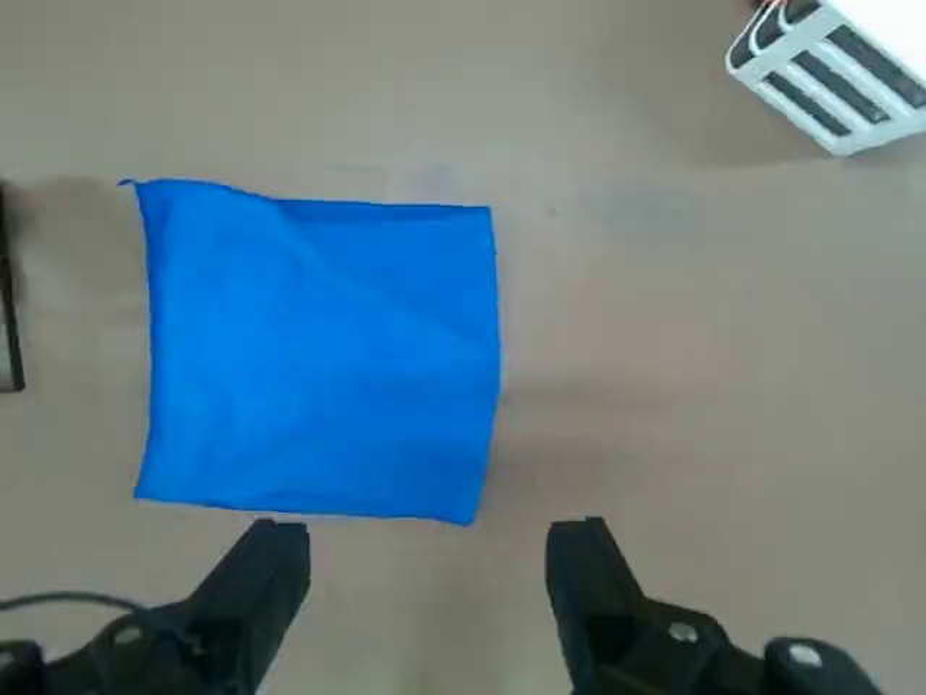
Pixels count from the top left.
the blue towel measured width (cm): 37.8
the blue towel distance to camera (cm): 60.4
